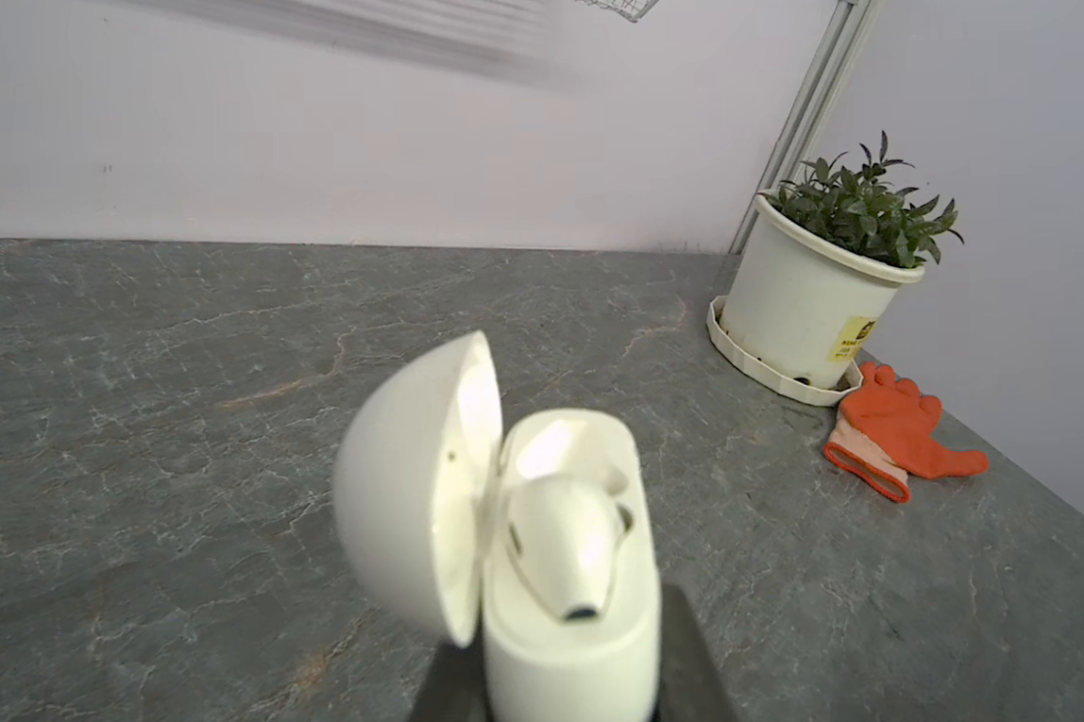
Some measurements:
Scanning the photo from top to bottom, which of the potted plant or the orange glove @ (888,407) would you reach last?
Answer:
The orange glove.
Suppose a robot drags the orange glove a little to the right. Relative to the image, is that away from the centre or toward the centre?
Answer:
Away from the centre.
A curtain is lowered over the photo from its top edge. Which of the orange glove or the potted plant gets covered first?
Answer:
The potted plant.
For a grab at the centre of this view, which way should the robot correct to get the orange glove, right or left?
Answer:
Right.
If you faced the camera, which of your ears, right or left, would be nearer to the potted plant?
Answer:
Left.
